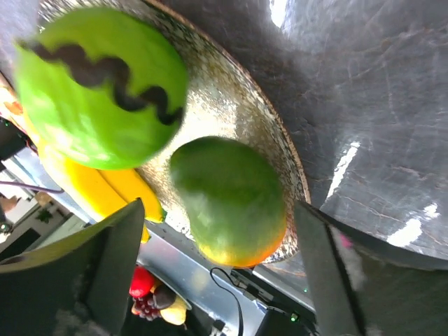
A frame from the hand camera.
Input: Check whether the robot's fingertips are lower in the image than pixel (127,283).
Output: Nope
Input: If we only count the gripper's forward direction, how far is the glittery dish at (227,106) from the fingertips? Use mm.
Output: 57 millimeters
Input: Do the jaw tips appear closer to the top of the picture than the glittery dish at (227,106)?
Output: Nope
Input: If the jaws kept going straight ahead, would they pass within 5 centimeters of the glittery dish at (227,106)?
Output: Yep
